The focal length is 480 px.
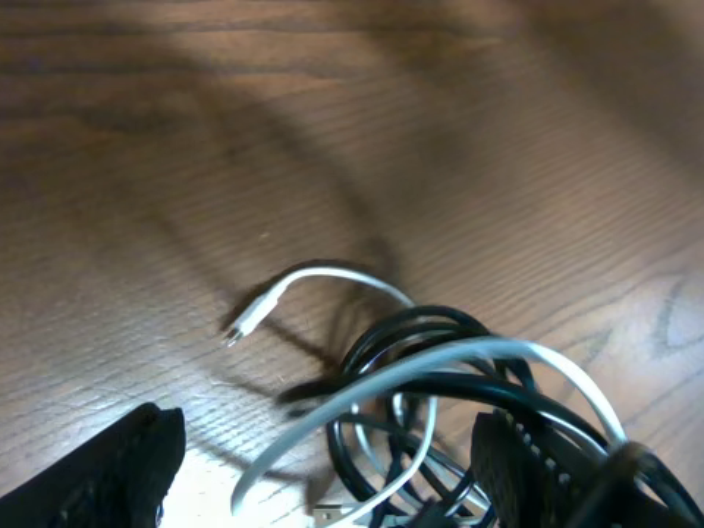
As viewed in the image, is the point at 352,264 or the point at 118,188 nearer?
the point at 118,188

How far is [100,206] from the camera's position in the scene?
0.17 meters

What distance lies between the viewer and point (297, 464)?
20.0 cm

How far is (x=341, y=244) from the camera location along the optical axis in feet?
0.69

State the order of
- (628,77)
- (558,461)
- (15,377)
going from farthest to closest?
(628,77) > (15,377) > (558,461)

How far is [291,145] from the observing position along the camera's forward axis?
0.655ft

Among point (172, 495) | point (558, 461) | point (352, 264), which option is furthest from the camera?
point (352, 264)

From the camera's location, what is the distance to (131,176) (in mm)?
170

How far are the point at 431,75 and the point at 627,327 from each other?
0.20 m

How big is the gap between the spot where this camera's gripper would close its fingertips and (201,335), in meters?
0.10

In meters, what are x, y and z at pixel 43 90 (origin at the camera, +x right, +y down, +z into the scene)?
(-0.105, -0.059, 0.157)

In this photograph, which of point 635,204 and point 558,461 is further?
point 635,204

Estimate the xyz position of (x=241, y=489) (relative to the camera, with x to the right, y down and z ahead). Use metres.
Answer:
(-0.043, 0.087, 0.181)

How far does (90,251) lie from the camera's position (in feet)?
0.54

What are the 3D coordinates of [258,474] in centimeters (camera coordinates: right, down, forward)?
(-3.7, 8.3, 18.6)

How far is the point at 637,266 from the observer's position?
312 millimetres

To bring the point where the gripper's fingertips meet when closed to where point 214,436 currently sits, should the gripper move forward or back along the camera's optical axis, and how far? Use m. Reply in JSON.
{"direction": "forward", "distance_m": 0.088}

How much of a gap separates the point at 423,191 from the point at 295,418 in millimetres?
120

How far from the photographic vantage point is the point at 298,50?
0.663ft

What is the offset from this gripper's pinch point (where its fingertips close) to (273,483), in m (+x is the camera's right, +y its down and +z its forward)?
(-0.028, 0.057, 0.100)

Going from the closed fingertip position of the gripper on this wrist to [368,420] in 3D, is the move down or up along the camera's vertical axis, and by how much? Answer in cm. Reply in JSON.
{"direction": "down", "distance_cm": 3.3}

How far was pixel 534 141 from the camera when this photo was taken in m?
0.27

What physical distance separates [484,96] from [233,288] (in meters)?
0.17

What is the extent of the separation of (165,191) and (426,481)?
17.4 cm

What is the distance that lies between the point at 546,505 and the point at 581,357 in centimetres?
23.6

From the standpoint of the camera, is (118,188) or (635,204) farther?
(635,204)

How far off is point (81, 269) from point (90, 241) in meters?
0.01
